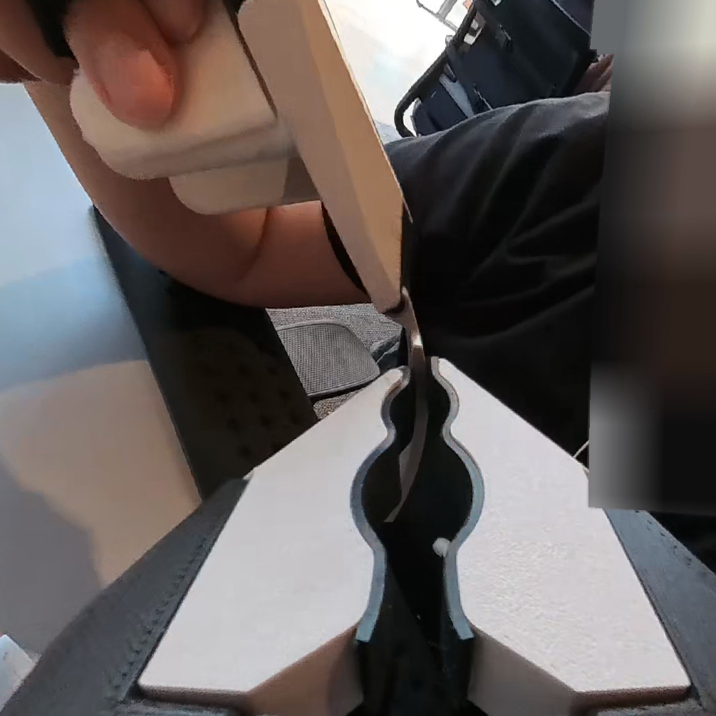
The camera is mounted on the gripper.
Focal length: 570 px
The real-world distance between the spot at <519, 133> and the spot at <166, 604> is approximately 34 cm.
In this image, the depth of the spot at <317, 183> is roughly 13 cm.
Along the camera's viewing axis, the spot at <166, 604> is 7 cm out.
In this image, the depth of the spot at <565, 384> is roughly 32 cm.
